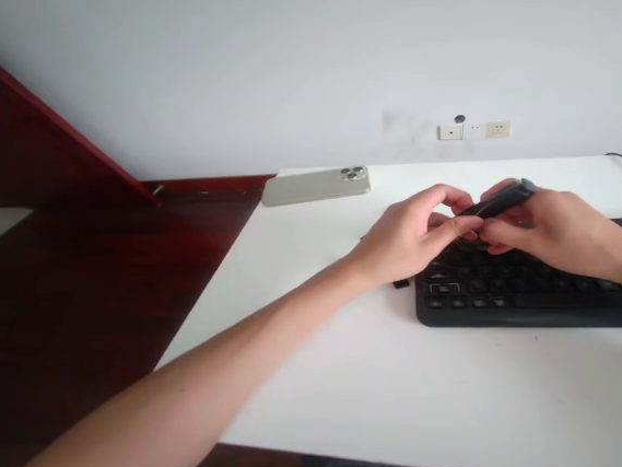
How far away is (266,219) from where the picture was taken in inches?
19.53

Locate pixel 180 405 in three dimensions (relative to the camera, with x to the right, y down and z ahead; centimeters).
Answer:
(-8.8, 15.9, 27.4)

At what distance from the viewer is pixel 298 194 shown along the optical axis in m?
0.517

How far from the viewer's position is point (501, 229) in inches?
9.98

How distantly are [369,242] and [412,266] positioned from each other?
4.8 cm

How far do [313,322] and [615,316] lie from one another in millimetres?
258

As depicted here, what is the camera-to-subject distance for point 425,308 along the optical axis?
314mm

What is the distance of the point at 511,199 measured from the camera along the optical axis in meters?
0.253

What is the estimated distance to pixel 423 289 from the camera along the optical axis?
1.076 feet

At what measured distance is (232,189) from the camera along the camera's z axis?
2.098 m

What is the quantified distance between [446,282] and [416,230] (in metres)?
0.092

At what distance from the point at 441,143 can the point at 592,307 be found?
3.926 ft

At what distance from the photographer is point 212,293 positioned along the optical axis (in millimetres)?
425

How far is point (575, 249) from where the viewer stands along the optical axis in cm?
21.4

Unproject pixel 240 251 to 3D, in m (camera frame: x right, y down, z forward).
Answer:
(-0.085, 0.029, 0.463)

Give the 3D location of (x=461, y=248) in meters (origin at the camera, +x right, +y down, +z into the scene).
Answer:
(0.160, 0.021, 0.339)
